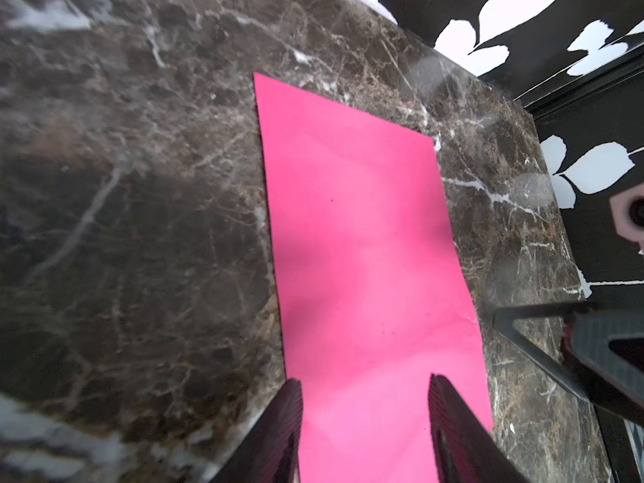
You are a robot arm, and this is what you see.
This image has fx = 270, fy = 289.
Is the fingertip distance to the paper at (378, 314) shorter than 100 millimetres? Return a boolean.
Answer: True
